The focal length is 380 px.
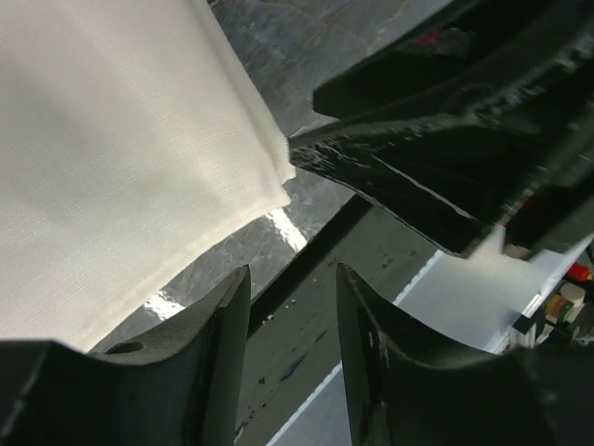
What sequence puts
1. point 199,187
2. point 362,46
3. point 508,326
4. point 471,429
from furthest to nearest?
point 508,326 → point 362,46 → point 199,187 → point 471,429

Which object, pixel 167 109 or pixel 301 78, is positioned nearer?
pixel 167 109

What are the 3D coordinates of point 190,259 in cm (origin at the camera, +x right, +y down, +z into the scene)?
(-5.5, 1.9, 19.7)

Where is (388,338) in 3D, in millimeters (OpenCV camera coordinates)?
(19, 24, 81)

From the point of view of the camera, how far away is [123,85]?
0.145m

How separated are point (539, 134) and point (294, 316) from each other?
206 millimetres

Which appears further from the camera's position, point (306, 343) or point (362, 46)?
point (306, 343)

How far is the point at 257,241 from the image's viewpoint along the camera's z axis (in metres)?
0.221

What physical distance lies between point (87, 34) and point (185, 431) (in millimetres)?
132

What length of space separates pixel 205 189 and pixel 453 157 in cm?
11.3

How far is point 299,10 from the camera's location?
0.575 ft

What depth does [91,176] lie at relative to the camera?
0.152 m

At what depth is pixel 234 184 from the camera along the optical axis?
0.634 ft

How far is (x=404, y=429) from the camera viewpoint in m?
0.060

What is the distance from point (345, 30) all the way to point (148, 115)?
108mm

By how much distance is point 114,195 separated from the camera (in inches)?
6.32

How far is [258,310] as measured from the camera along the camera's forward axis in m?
0.249

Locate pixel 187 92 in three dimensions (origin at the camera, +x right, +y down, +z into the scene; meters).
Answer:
(-0.046, -0.055, 0.161)

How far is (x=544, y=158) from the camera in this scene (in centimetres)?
9.7

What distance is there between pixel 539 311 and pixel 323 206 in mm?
690

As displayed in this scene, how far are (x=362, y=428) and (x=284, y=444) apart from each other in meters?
0.303

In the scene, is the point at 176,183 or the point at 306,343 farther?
the point at 306,343

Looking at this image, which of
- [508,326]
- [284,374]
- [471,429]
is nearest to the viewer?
[471,429]
